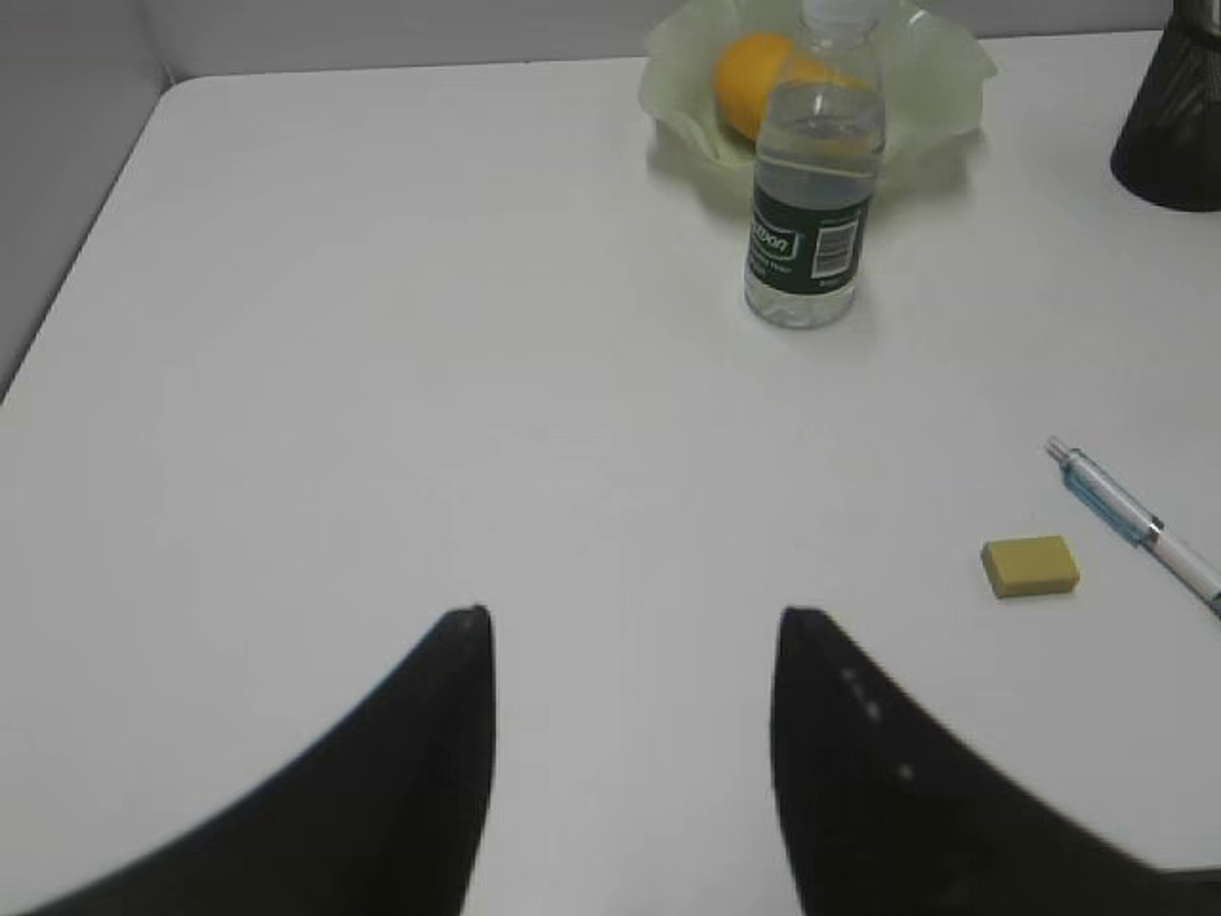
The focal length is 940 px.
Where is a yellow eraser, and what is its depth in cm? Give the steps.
Pixel: (1027, 563)
Opposite edges: (1028, 538), (1033, 595)
Size in pixels = √((1033 - 1028)² + (595 - 538)²) = 57 px
True size ≈ 2.3 cm
Depth = focal length · true size / size in pixels = 940 · 2.3 / 57 = 37.9 cm
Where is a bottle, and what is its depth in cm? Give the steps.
Pixel: (821, 144)
Opposite edges: (757, 157), (878, 167)
Size in pixels = √((878 - 757)² + (167 - 157)²) = 121 px
True size ≈ 5.6 cm
Depth = focal length · true size / size in pixels = 940 · 5.6 / 121 = 43.5 cm
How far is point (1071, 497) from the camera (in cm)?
42.1
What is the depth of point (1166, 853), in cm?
32.4
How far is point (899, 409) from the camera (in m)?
0.457
